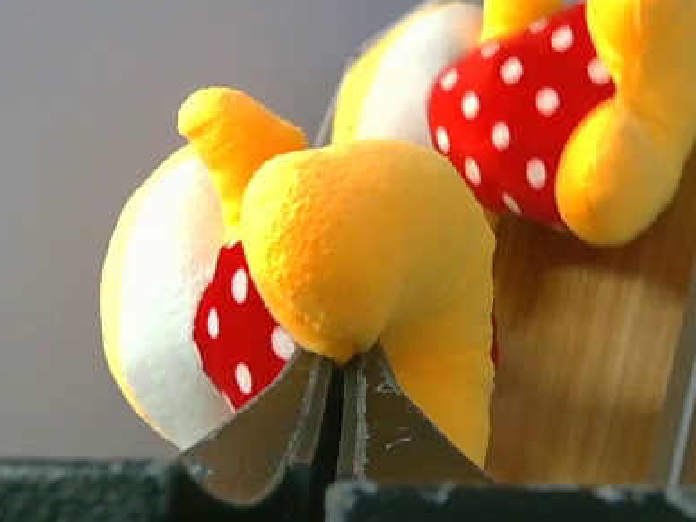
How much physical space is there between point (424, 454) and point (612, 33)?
0.574ft

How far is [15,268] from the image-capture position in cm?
33.9

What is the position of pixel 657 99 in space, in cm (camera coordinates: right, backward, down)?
(9.8, -21.6, -5.1)

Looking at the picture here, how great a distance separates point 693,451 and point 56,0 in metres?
0.412

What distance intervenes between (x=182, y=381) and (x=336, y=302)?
0.295 feet

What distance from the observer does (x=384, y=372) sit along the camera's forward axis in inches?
4.50

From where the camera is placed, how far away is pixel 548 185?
228 mm

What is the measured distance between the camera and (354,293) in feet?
0.394

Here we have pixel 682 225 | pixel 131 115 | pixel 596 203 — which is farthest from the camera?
pixel 131 115

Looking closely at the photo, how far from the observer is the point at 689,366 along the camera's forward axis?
0.217 m

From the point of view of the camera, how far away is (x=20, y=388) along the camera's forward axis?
334 mm

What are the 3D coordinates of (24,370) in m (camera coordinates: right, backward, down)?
(-0.152, -0.335, 0.051)

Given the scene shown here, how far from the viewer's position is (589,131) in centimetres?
21.4

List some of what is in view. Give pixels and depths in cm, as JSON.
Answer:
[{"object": "yellow-orange bear", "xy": [347, 248], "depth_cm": 12.0}]

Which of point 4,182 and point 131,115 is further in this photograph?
point 131,115

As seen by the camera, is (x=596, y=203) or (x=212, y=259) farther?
(x=596, y=203)

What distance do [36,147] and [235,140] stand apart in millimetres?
212

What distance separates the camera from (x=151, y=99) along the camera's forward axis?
381 mm
